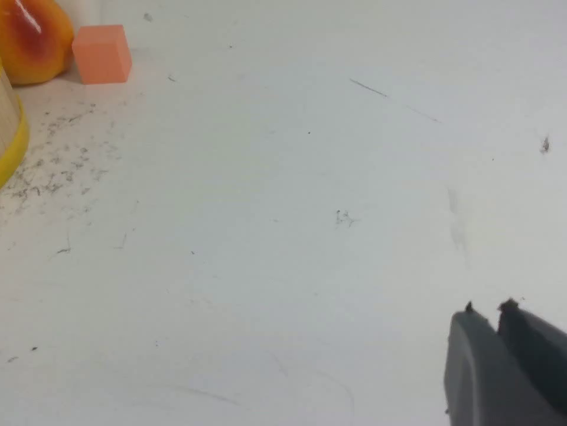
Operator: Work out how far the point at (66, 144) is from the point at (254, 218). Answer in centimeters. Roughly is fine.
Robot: distance from the point at (66, 144) to the point at (254, 218) is roughly 16 centimetres
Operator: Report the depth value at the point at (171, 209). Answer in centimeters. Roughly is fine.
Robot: The depth of the point at (171, 209) is 33 centimetres.
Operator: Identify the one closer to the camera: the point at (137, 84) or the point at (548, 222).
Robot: Comparing how far the point at (137, 84) and the point at (548, 222) are from the camera, the nearer is the point at (548, 222).
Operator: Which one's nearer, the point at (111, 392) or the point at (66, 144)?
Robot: In the comparison between the point at (111, 392) and the point at (66, 144), the closer to the camera is the point at (111, 392).
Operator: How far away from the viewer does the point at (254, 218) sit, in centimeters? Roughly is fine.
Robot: The point at (254, 218) sits 32 centimetres from the camera.
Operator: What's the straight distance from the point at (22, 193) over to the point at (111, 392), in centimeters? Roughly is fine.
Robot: The point at (22, 193) and the point at (111, 392) are 17 centimetres apart.
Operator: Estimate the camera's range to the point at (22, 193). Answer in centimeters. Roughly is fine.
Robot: The depth of the point at (22, 193) is 35 centimetres.
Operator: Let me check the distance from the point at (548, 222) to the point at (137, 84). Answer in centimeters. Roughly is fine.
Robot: The point at (548, 222) and the point at (137, 84) are 32 centimetres apart.
